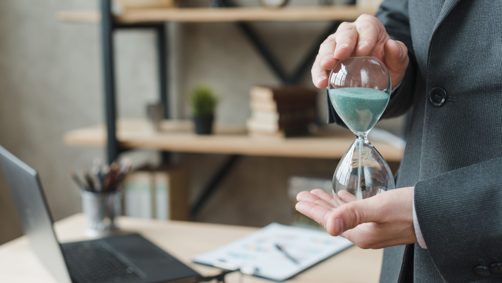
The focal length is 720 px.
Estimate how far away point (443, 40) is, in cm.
94.5
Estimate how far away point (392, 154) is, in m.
1.802
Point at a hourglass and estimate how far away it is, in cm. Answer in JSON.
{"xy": [360, 118], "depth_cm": 89.6}
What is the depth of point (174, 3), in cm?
202.0
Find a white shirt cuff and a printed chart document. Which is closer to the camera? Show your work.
White shirt cuff: pixel (417, 226), depth: about 86.6 cm
Printed chart document: pixel (276, 252), depth: about 135.3 cm
Compare the depths: 86.6 < 135.3
Answer: white shirt cuff
